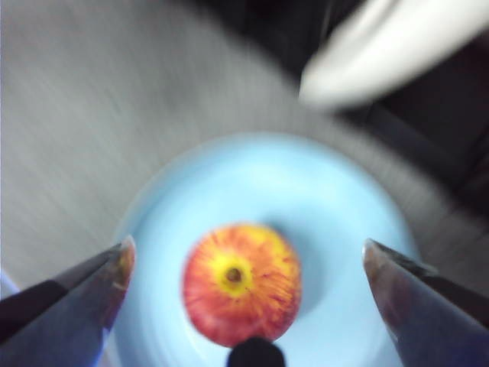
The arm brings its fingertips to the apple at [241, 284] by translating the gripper 5 mm left, 39 mm down and 29 mm forward.
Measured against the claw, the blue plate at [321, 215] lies right.
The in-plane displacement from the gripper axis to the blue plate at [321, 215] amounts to 52 mm right and 40 mm down.
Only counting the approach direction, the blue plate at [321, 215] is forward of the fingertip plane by 108 mm.
